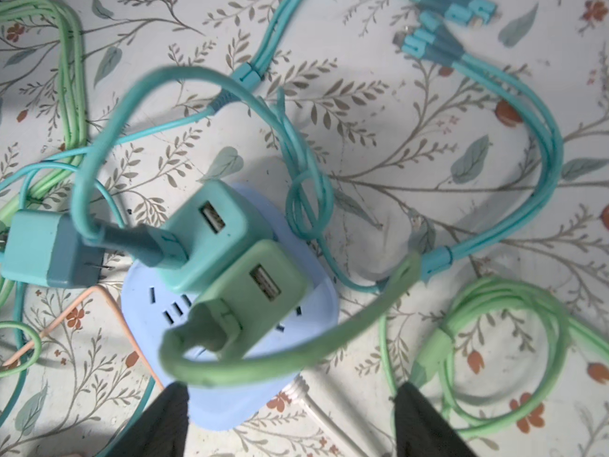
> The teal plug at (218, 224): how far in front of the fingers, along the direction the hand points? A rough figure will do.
4 centimeters
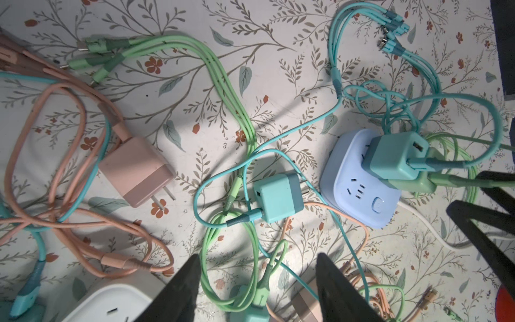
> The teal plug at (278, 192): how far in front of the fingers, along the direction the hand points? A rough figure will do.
9 centimeters
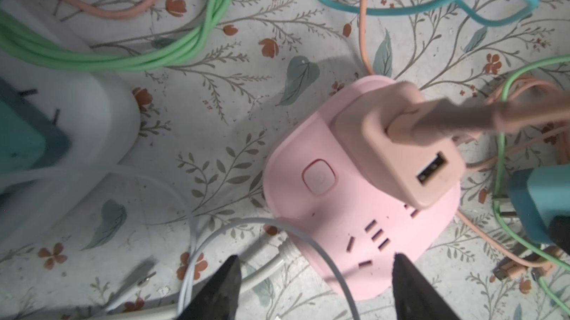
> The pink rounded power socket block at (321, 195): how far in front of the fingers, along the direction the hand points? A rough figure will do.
4 centimeters
